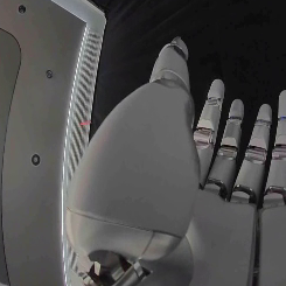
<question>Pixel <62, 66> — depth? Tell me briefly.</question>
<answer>Relative to the camera, pixel <62, 66> sits at a depth of 1.31 m.</answer>
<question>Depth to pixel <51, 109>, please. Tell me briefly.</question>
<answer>The depth of pixel <51, 109> is 1.25 m.</answer>
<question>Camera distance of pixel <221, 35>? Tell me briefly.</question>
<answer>Pixel <221, 35> appears at a camera distance of 0.53 m.</answer>
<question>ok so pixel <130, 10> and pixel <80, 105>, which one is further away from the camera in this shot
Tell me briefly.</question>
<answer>Depth comparison of pixel <130, 10> and pixel <80, 105>: the farther is pixel <80, 105>.</answer>
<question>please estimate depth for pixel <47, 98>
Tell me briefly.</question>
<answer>Measured from the camera, pixel <47, 98> is 1.21 m away.</answer>
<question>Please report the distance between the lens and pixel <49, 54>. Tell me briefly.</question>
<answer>Relative to the camera, pixel <49, 54> sits at a depth of 1.20 m.</answer>
